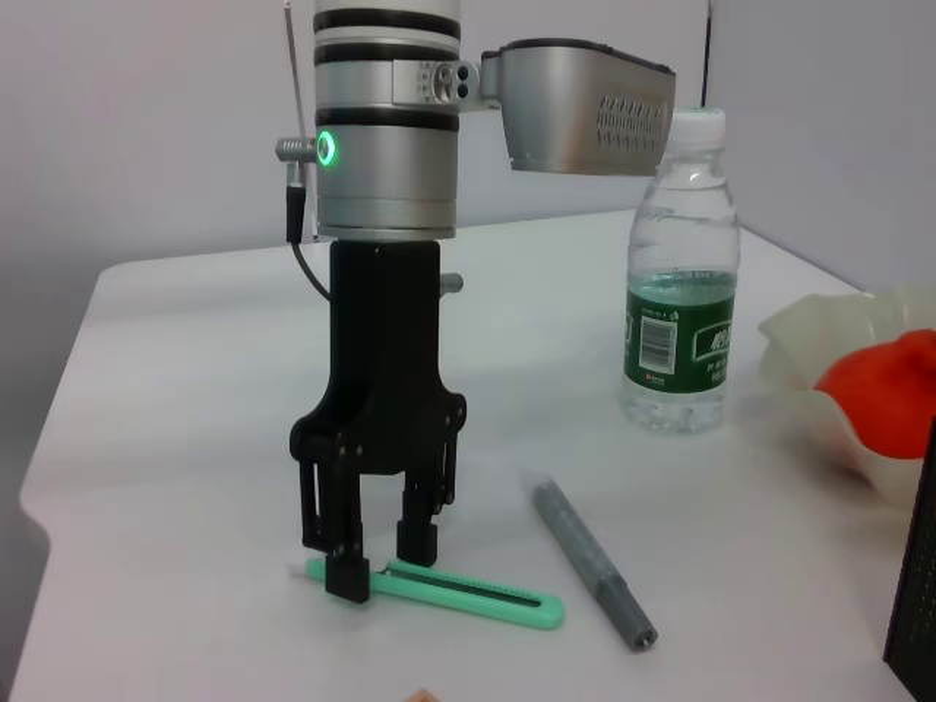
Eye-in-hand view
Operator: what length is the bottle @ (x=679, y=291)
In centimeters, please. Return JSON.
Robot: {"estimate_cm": 18.1}
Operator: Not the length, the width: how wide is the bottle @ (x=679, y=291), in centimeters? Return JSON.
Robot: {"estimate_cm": 5.9}
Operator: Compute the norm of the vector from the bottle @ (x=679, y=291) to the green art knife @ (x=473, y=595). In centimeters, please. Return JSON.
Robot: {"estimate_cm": 20.2}
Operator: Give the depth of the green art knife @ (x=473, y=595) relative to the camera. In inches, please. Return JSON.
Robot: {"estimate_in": 15.1}
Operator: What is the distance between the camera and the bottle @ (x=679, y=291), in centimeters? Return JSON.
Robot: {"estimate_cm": 48.1}
